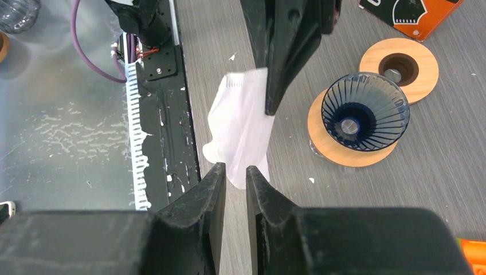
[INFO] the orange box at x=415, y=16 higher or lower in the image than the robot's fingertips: higher
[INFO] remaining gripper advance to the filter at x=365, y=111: 0.163 meters
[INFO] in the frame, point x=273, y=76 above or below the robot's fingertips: above
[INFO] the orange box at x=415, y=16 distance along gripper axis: 0.333 meters
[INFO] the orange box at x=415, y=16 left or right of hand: right
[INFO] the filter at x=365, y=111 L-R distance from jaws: right by 0.174 meters
